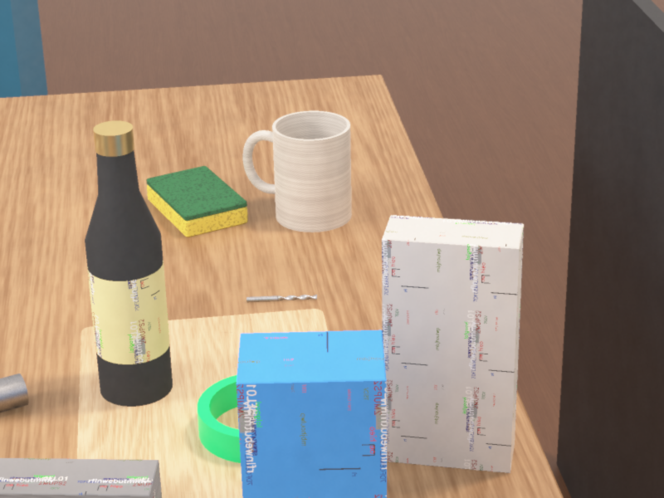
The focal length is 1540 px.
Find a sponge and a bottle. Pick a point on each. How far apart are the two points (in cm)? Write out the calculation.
Sponge: at (197, 201), depth ≈ 153.6 cm
Bottle: at (126, 278), depth ≈ 119.3 cm
Difference across the image ≈ 7.5 cm
Depth difference = 153.6 − 119.3 = 34.3 cm
Distance = √(difference across the image² + depth difference²) = √(7.5² + 34.3²) = 35.1 cm
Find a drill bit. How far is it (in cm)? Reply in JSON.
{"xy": [279, 298], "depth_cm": 139.8}
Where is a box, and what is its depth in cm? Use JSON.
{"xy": [451, 340], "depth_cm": 111.1}
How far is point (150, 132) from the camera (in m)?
1.763
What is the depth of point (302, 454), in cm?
98.9
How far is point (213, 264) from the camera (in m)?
1.467
